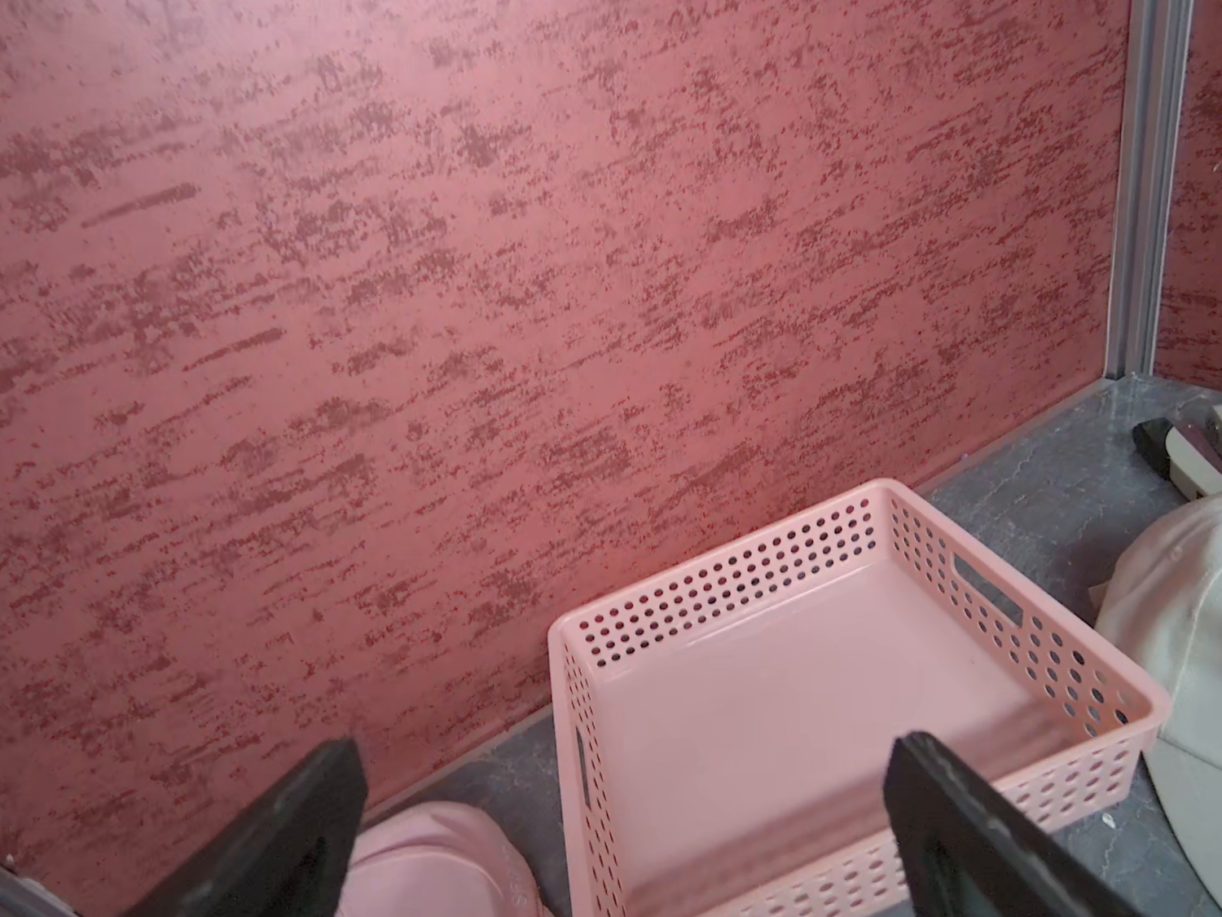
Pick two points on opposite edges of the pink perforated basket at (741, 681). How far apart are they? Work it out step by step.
True span ≈ 34.2 cm
Edges: (565, 830), (1069, 613)
Span in the image = sqrt((1069 - 565)^2 + (830 - 613)^2) = 549 px
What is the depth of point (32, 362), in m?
0.332
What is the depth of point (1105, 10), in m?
0.518
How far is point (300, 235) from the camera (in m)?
0.356
